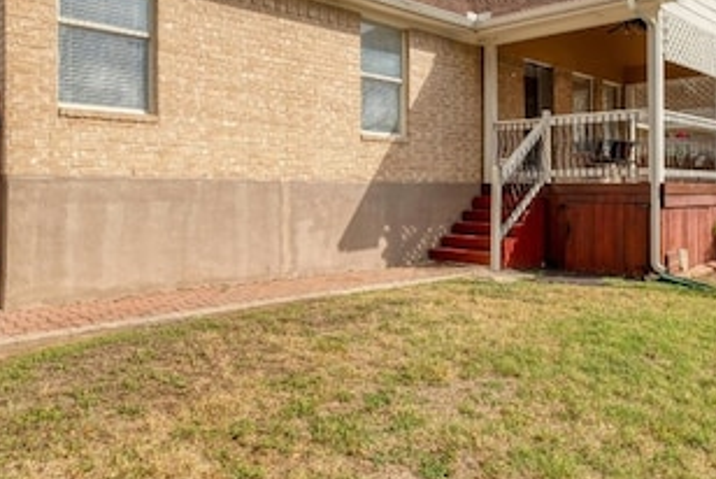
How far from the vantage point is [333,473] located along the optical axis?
3476 mm

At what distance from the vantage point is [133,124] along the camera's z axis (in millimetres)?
7658

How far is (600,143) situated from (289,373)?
824cm

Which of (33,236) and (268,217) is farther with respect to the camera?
(268,217)

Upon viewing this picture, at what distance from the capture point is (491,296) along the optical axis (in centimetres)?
751

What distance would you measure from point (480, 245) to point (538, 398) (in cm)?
642

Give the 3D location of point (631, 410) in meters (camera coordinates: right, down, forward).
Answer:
(1.77, 1.10, 4.24)

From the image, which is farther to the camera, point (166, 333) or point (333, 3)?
point (333, 3)

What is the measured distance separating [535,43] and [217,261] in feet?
26.6

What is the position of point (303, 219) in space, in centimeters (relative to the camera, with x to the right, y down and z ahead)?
(-77, -30, 939)

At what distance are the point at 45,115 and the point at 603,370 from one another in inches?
238

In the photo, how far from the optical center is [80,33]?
7.30 meters

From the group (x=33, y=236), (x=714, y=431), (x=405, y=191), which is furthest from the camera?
(x=405, y=191)

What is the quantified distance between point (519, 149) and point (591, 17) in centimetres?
234

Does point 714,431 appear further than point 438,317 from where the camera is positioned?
No

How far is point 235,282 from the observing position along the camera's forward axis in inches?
342

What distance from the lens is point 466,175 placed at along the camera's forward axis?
11.7 m

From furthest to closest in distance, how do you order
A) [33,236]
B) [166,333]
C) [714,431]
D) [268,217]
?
[268,217], [33,236], [166,333], [714,431]

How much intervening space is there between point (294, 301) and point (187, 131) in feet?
8.46

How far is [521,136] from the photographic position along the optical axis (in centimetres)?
1184

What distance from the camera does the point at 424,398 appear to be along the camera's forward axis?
445cm

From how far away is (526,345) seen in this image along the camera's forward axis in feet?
18.1

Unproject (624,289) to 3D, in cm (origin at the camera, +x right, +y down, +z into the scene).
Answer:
(343, 63, 833)
